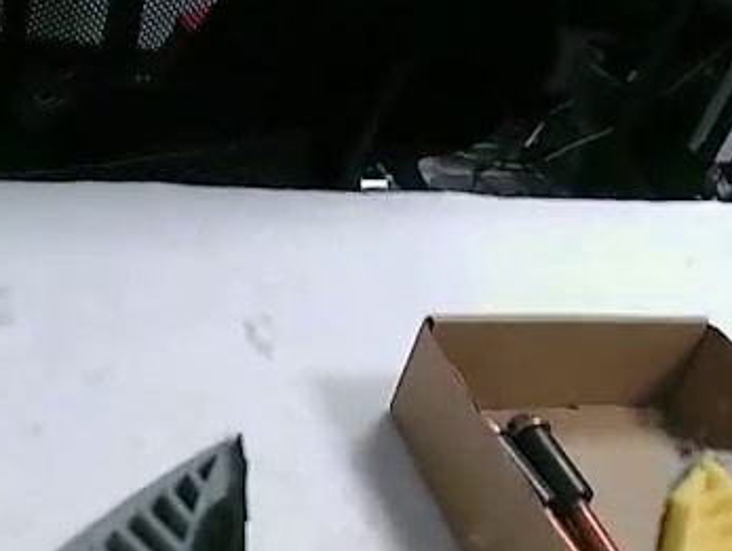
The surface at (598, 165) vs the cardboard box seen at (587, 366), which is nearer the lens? the cardboard box seen at (587, 366)
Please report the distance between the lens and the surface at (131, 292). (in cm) 40.8 cm
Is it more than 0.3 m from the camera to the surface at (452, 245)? yes
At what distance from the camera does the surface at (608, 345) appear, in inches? 16.4 in
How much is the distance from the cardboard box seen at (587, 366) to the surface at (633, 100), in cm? 179.3 cm
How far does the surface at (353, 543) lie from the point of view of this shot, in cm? 33.1 cm
